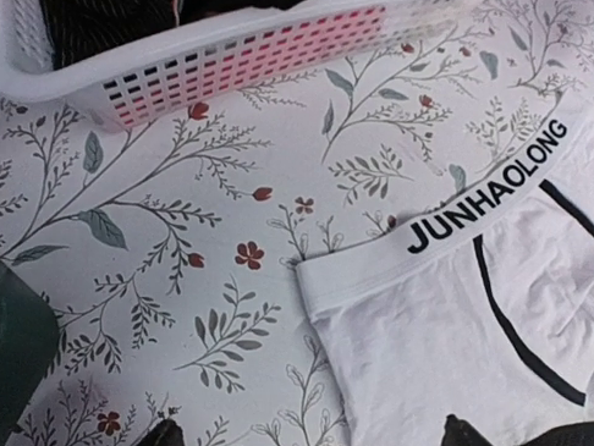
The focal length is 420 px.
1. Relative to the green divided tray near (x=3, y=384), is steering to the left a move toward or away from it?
toward
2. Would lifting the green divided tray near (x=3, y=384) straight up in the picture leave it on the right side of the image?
no
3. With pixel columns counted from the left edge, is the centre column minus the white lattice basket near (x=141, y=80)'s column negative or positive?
positive
